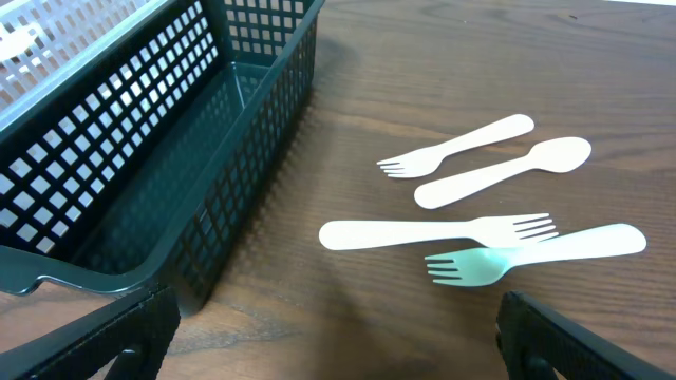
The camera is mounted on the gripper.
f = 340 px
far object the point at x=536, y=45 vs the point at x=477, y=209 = point at x=536, y=45
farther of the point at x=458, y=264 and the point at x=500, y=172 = point at x=500, y=172
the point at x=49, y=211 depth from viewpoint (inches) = 8.3
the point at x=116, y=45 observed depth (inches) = 9.5
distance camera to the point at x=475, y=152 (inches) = 11.6
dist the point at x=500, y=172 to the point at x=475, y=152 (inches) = 1.1
